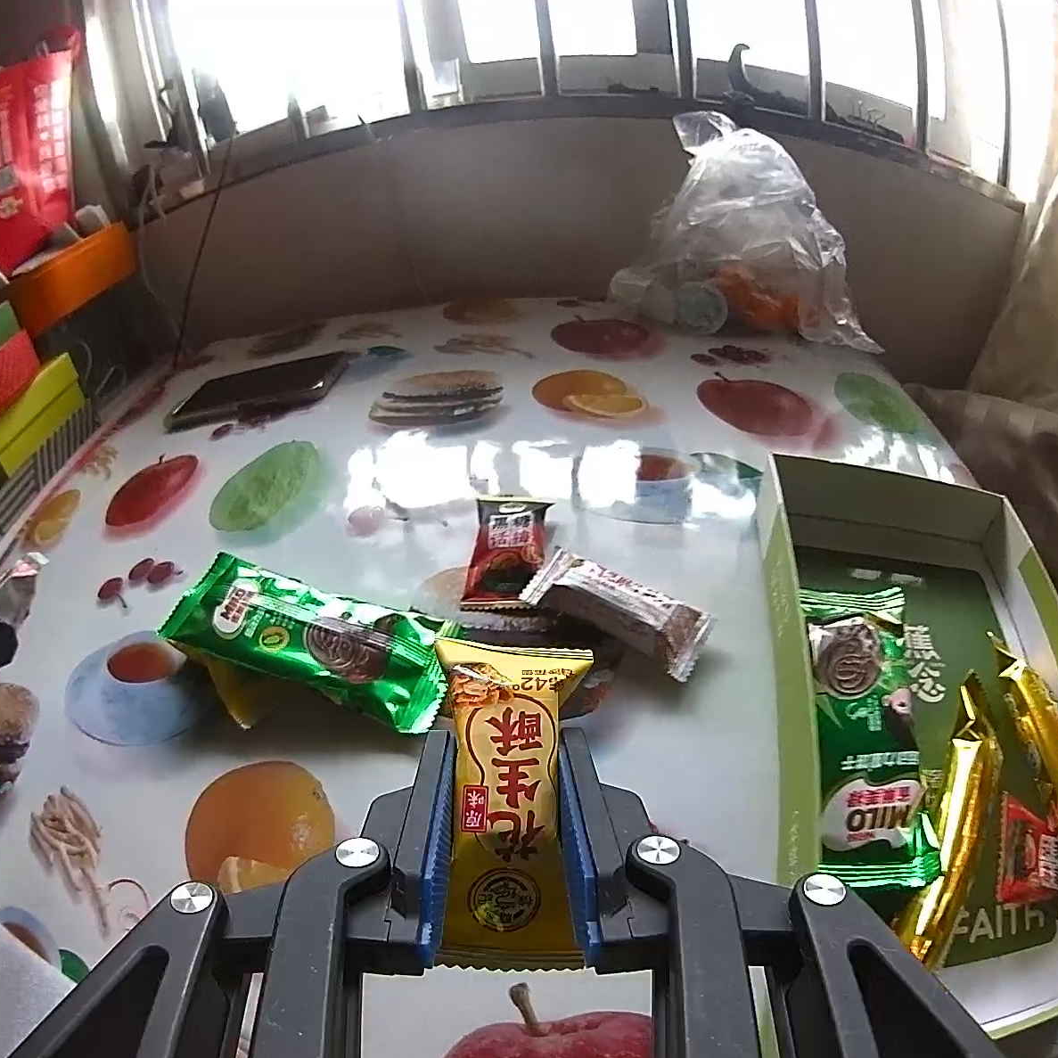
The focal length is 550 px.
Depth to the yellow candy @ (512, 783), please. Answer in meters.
0.105 m
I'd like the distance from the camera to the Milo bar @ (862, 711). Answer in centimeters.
15.9 cm
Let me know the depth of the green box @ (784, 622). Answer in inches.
7.4 in
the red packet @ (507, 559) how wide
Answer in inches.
1.3 in
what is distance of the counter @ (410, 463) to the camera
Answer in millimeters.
316 mm
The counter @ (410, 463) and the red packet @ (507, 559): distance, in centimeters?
11.5 cm
